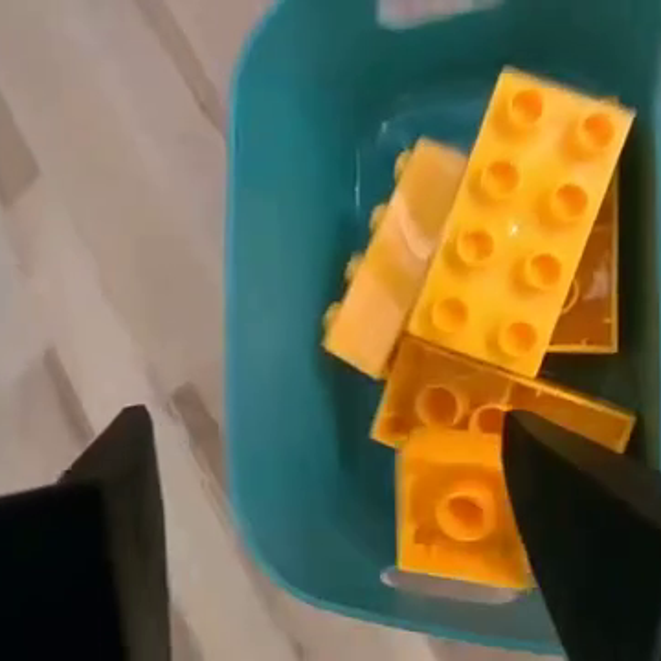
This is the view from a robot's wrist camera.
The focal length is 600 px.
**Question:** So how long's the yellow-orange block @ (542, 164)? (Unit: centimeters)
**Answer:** 6.3 centimeters

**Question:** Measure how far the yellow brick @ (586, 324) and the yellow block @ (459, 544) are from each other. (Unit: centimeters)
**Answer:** 6.4 centimeters

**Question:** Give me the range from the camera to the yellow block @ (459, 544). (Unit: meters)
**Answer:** 0.143 meters

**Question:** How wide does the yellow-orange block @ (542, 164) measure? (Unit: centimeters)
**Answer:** 3.1 centimeters

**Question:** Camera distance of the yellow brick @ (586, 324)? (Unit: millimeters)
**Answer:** 152 millimeters

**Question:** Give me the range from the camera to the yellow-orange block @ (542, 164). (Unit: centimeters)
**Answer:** 13.4 centimeters

